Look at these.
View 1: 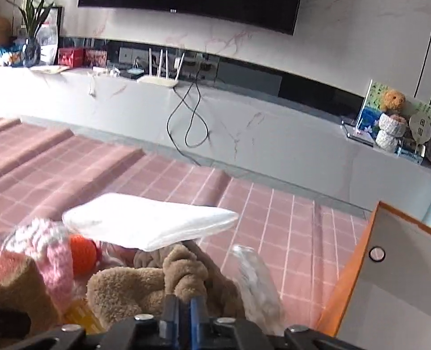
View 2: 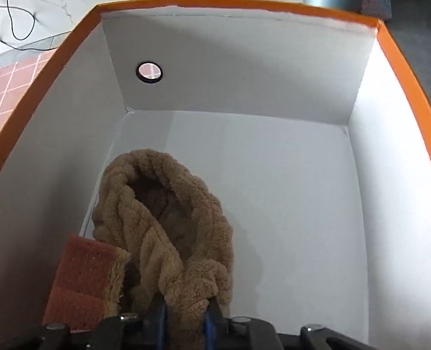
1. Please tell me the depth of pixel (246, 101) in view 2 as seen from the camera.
The depth is 277 mm.
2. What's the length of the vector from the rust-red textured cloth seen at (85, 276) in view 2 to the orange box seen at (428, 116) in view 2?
Looks like 187 mm.
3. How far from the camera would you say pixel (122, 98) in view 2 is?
It's 279 mm away.
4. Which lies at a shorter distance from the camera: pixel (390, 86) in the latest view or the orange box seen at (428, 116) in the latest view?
Going with the orange box seen at (428, 116) in the latest view.
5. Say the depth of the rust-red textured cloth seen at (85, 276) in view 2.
The depth is 139 mm.
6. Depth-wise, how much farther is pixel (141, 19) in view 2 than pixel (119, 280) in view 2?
Pixel (141, 19) in view 2 is 76 mm farther back.
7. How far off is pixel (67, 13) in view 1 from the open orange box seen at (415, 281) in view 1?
The distance is about 2234 mm.
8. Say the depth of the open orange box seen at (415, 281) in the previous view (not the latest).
Its depth is about 364 mm.
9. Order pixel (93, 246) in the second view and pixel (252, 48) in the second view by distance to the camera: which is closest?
Pixel (93, 246) in the second view is the nearer one.
